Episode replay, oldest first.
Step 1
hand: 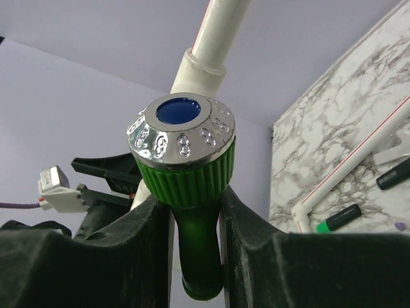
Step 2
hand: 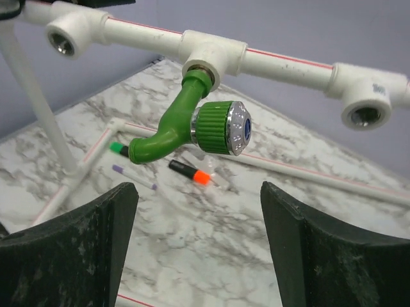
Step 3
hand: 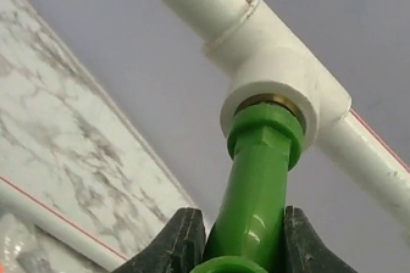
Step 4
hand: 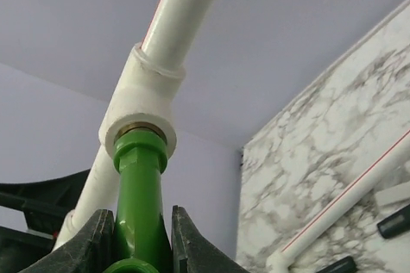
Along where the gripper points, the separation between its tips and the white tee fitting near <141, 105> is two inches.
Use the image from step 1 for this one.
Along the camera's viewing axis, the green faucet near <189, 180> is three inches out.
